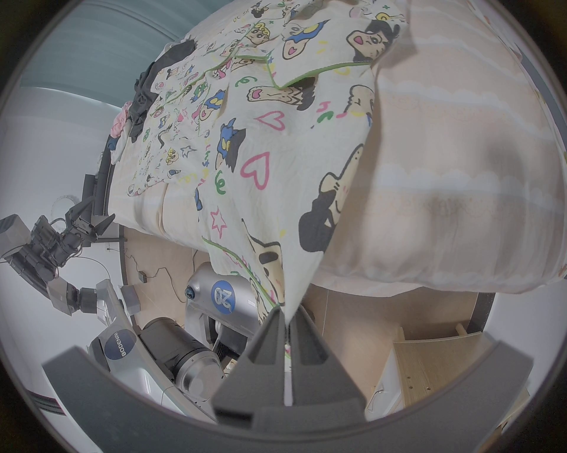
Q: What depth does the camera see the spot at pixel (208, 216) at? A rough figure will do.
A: 0.14 m.
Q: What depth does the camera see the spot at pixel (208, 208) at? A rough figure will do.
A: 0.14 m.
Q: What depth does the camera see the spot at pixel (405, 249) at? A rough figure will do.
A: 0.09 m.
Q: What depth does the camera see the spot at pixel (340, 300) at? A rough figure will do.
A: 0.49 m.
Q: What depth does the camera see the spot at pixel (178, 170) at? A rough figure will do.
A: 0.19 m.
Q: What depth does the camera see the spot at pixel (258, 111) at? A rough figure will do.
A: 0.11 m.
